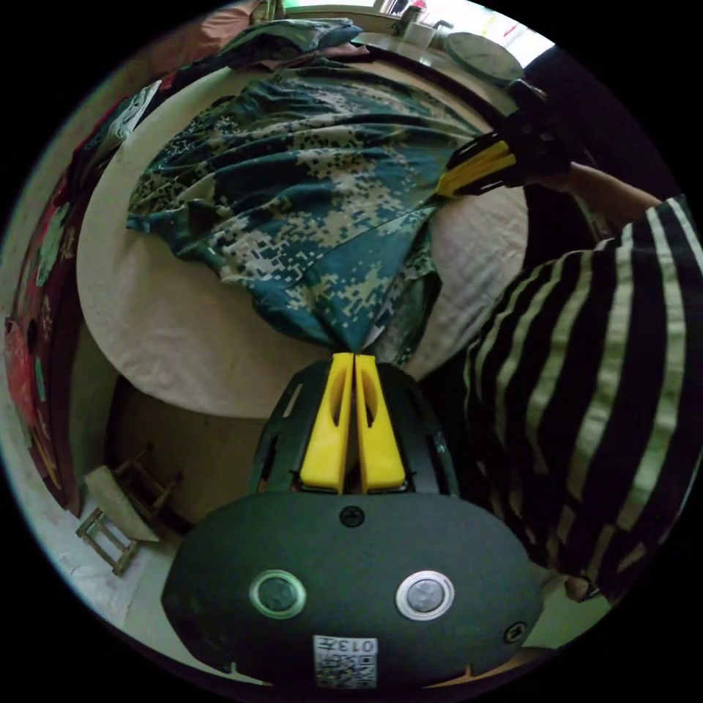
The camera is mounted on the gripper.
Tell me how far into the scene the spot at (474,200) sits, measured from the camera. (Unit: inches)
9.6 inches
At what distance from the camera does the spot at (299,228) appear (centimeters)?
18.9 centimeters
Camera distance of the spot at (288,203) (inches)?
7.0 inches
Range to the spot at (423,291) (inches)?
8.7 inches
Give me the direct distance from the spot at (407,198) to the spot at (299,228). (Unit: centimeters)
14.7 centimeters
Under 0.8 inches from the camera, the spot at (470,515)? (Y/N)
N
